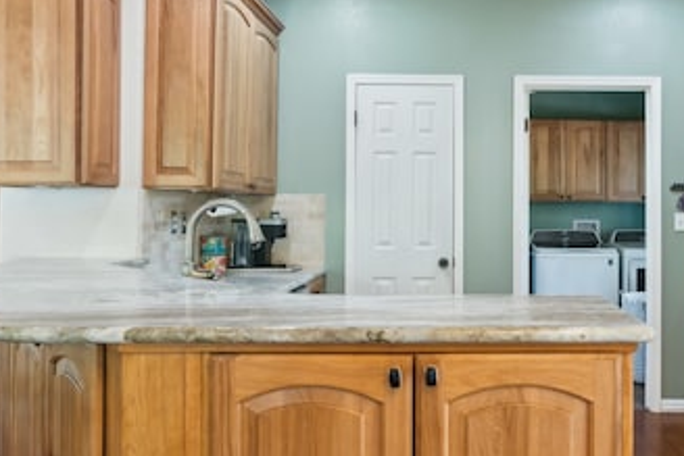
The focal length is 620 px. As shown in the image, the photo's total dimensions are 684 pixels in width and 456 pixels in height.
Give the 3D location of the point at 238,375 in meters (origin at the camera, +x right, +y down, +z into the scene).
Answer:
(-0.20, 0.31, 1.38)

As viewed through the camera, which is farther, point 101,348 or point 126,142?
point 126,142

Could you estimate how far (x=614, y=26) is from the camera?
355 centimetres

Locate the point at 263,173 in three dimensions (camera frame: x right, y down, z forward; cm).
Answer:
(-42, -32, 373)

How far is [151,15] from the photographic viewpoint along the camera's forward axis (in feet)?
9.99

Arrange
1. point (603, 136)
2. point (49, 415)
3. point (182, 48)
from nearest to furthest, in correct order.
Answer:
1. point (49, 415)
2. point (182, 48)
3. point (603, 136)

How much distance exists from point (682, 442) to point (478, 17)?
2740mm

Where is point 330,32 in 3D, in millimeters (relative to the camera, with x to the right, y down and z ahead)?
(-48, -1222, 3898)

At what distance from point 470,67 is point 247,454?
2.94 meters

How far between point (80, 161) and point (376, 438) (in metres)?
1.97

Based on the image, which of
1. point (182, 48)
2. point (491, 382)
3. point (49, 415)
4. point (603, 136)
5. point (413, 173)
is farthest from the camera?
point (603, 136)

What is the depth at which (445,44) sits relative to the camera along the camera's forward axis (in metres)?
3.76

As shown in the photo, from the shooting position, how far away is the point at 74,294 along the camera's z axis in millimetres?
1915

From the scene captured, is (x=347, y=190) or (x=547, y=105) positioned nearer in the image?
(x=347, y=190)

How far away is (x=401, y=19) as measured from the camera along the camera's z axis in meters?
3.80

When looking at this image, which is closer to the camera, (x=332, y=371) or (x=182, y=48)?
(x=332, y=371)

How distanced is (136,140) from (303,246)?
4.12 feet

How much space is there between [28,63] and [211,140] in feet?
2.46

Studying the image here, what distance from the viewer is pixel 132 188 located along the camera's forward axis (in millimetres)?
3073

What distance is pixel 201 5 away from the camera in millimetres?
3017

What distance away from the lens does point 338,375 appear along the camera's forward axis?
4.39 feet

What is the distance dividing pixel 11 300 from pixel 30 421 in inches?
12.1

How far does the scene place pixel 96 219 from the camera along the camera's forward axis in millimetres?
3094
